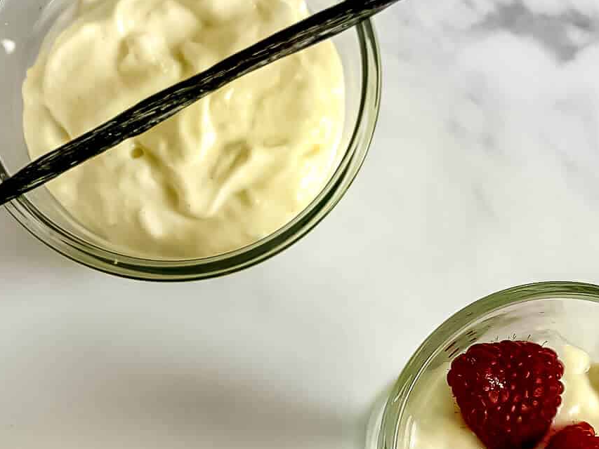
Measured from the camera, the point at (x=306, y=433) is 41 cm away.
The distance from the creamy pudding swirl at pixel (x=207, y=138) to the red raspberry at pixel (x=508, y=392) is 9 cm.
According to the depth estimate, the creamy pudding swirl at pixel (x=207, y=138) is 36 cm from the camera.
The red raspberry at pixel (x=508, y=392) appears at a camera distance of 35 cm.
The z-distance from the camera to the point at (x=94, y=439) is 41 cm.
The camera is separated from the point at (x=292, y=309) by 41 cm.
